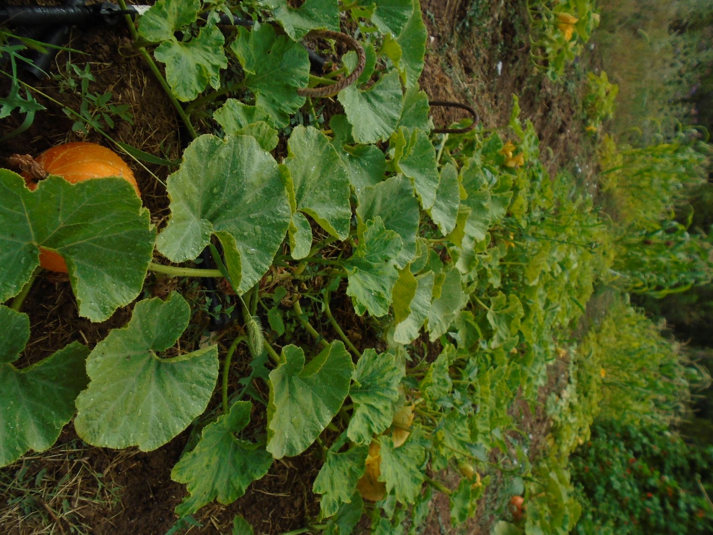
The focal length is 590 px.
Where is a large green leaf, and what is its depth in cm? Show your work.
Position in the image: (227, 204)
Edges: (213, 136), (243, 290)
Size in pixels = √((243 − 213)² + (290 − 136)²) = 157 px
Actual size ≈ 23.4 cm
Distance = focal length × actual size / size in pixels = 590 × 23.4 / 157 = 87.9 cm
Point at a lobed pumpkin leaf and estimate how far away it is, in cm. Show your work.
Position in the image: (145, 380)
Edges: (101, 446), (189, 307)
Size in pixels = √((189 − 101)² + (446 − 307)²) = 165 px
Actual size ≈ 23.7 cm
Distance = focal length × actual size / size in pixels = 590 × 23.7 / 165 = 84.7 cm
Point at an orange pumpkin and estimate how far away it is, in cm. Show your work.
Position in the image: (75, 173)
Edges: (41, 265), (95, 144)
Size in pixels = √((95 − 41)² + (265 − 144)²) = 133 px
Actual size ≈ 19.4 cm
Distance = focal length × actual size / size in pixels = 590 × 19.4 / 133 = 86.1 cm
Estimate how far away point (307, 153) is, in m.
1.030
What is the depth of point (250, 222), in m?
0.888
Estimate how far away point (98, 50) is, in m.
0.966
